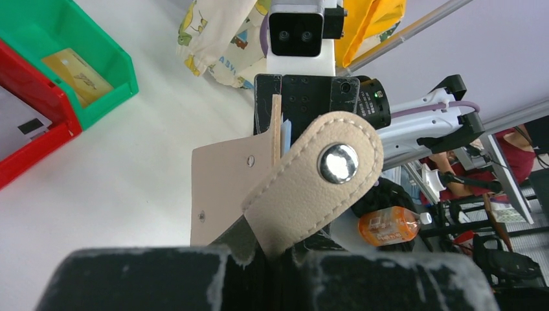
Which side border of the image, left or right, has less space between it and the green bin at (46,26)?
left
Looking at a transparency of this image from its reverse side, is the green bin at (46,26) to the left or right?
right
